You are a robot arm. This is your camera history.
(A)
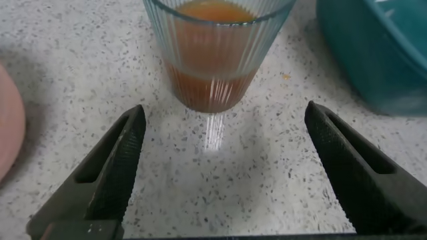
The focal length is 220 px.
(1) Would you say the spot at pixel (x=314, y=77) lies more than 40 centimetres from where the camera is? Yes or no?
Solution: no
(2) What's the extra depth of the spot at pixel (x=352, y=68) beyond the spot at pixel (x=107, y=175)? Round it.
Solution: 10 centimetres
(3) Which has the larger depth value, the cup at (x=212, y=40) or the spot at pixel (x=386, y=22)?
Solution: the spot at pixel (x=386, y=22)
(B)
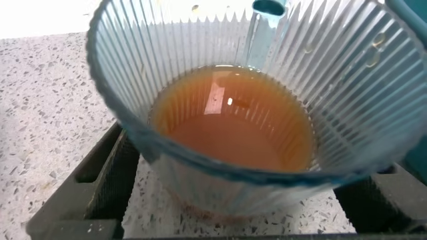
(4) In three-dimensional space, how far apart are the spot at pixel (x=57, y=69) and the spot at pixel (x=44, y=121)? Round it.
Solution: 6 centimetres
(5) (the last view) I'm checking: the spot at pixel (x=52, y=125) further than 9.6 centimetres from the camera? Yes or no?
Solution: yes
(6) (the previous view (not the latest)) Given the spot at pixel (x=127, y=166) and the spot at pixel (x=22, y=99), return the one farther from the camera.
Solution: the spot at pixel (x=22, y=99)
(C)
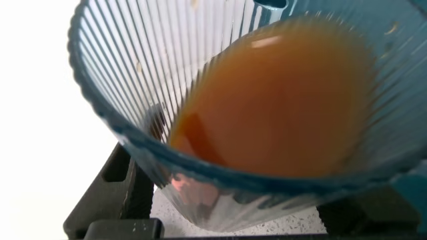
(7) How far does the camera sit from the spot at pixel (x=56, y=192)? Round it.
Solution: 39 centimetres
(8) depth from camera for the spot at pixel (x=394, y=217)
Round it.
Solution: 7 centimetres
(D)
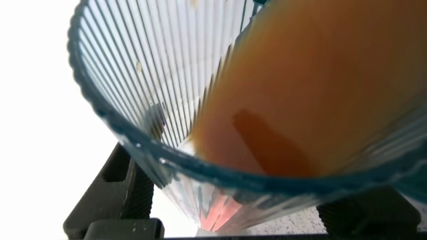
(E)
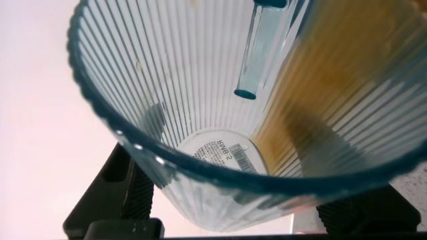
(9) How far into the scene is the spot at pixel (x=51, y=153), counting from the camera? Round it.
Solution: 37 centimetres
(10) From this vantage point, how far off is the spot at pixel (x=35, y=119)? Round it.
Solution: 37 centimetres
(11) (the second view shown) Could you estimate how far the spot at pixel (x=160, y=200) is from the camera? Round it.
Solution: 13 centimetres
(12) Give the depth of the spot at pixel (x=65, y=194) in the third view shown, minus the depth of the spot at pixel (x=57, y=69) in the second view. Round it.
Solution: 20 centimetres
